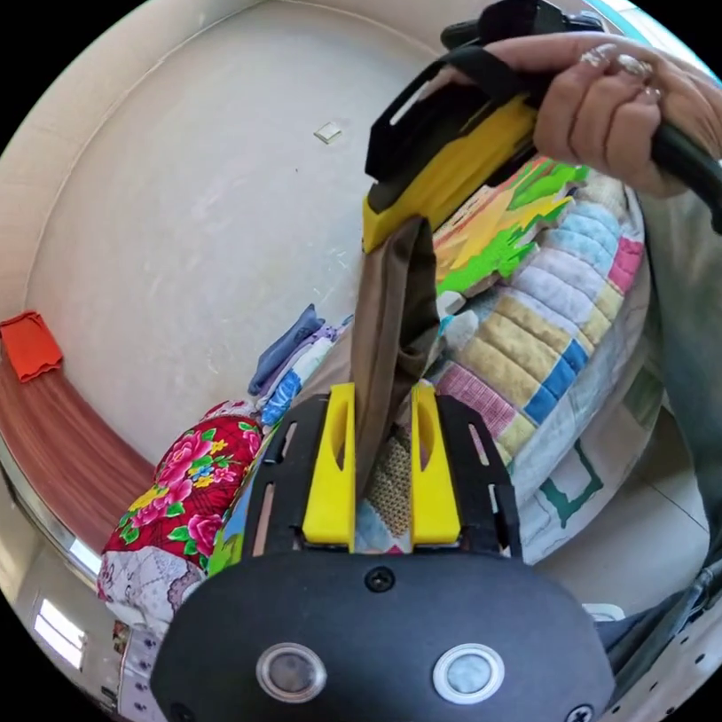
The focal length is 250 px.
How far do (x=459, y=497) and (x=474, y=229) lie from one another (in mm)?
473

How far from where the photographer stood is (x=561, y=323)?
185 mm

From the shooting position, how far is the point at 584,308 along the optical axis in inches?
6.95

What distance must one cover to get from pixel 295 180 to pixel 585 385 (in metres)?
1.44

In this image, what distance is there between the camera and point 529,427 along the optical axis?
19.0cm

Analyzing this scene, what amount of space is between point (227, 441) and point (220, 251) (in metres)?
0.94

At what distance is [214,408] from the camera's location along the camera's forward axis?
125.0cm

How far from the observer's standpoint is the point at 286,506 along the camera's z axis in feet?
0.21

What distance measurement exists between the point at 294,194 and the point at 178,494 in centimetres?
139.1

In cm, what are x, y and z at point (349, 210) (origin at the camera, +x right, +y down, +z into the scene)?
(-7.6, -77.5, 116.9)

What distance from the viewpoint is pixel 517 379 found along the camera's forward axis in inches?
7.75

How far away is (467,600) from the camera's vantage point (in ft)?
0.11

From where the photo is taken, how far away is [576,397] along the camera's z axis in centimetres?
20.2

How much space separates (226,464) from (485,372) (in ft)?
3.00

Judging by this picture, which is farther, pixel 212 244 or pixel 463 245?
pixel 212 244

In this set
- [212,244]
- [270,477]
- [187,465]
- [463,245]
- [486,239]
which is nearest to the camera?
[270,477]

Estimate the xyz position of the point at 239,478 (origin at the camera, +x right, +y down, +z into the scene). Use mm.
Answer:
(-429, 394, 752)

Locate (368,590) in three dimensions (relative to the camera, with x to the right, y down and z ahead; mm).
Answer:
(0, 49, 39)

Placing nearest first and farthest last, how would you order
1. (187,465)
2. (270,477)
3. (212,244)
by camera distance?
(270,477), (187,465), (212,244)

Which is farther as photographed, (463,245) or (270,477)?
(463,245)

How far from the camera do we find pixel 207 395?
4.326ft

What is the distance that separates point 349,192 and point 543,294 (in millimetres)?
1273

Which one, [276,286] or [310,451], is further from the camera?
[276,286]
